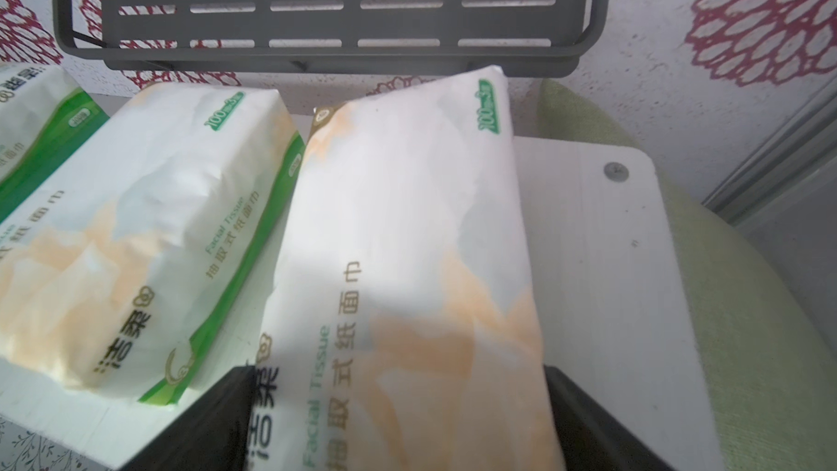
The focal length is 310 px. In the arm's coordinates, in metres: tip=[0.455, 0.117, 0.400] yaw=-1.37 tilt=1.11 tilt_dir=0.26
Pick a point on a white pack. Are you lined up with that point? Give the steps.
White pack: pixel (97, 288)
Where the gripper would land if it went straight down: (406, 404)
Gap right in the image ≈ -0.099 m
Gap up in the image ≈ 0.025 m
Image right, in the arm's axes = (cos(yaw), sin(yaw)) = (cos(-1.37), sin(-1.37)) = (0.199, -0.980)
Image up, in the arm's axes = (-sin(yaw), cos(yaw)) = (0.980, 0.199)
Move = gap right · image right + gap up · image up = -0.099 · (0.199, -0.980) + 0.025 · (0.980, 0.199) = (0.005, 0.102) m
Goal = tip + move = (0.455, 0.117) + (0.005, 0.102) = (0.460, 0.219) m
Length of the move = √(0.005² + 0.102²) = 0.102 m
Lined up (within 0.02 m)? 0.102 ≥ 0.02, so no
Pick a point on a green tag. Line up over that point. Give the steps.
Green tag: pixel (217, 120)
Where the gripper would land if it went straight down: (406, 404)
Gap right in the image ≈ -0.081 m
Gap up in the image ≈ 0.101 m
Image right, in the arm's axes = (cos(yaw), sin(yaw)) = (cos(-1.37), sin(-1.37)) = (0.199, -0.980)
Image up, in the arm's axes = (-sin(yaw), cos(yaw)) = (0.980, 0.199)
Move = gap right · image right + gap up · image up = -0.081 · (0.199, -0.980) + 0.101 · (0.980, 0.199) = (0.083, 0.099) m
Goal = tip + move = (0.455, 0.117) + (0.083, 0.099) = (0.538, 0.216) m
Length of the move = √(0.083² + 0.099²) = 0.129 m
Lined up to begin with (within 0.02 m)? 0.129 ≥ 0.02, so no
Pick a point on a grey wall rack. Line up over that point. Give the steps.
Grey wall rack: pixel (442, 8)
Where the gripper would land if it went straight down: (406, 404)
Gap right in the image ≈ 0.037 m
Gap up in the image ≈ 0.273 m
Image right, in the arm's axes = (cos(yaw), sin(yaw)) = (cos(-1.37), sin(-1.37)) = (0.199, -0.980)
Image up, in the arm's axes = (-sin(yaw), cos(yaw)) = (0.980, 0.199)
Move = gap right · image right + gap up · image up = 0.037 · (0.199, -0.980) + 0.273 · (0.980, 0.199) = (0.275, 0.018) m
Goal = tip + move = (0.455, 0.117) + (0.275, 0.018) = (0.730, 0.135) m
Length of the move = √(0.275² + 0.018²) = 0.276 m
Lined up to begin with (within 0.02 m)? 0.276 ≥ 0.02, so no
